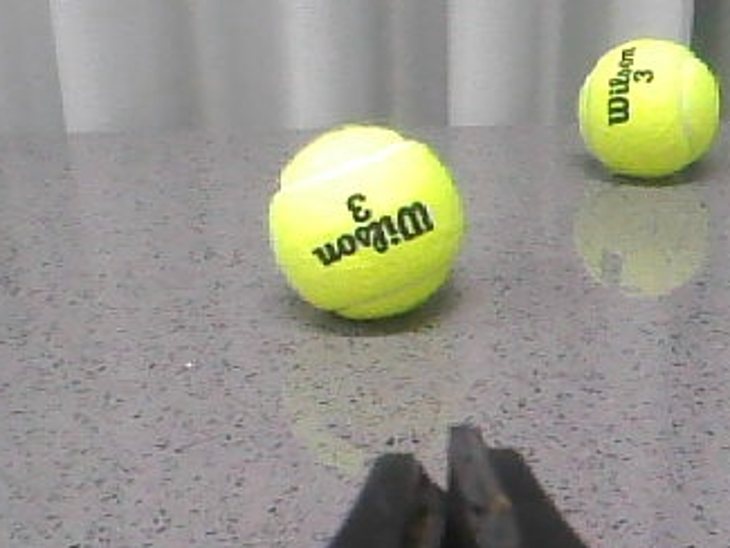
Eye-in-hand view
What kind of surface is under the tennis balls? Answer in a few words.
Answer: A shiny grey speckled surface
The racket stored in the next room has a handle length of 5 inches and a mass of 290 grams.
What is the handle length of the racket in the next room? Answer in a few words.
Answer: 5 inches
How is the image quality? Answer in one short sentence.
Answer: The image is evenly lit but a little grainy and soft.
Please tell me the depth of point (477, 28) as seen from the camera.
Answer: approx. 64.5 centimeters
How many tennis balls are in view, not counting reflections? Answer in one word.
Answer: Two
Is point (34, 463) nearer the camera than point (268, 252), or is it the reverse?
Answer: point (34, 463)
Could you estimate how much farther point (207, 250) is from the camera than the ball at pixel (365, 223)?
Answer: approx. 11.3 centimeters
